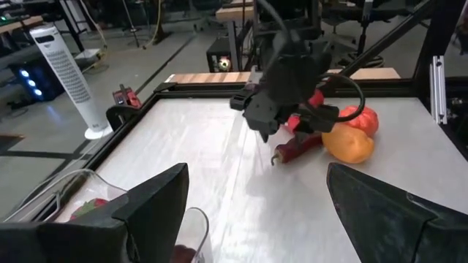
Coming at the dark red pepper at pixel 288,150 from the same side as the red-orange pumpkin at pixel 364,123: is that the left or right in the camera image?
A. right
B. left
A. right
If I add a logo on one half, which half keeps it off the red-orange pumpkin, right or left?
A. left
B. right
A. left
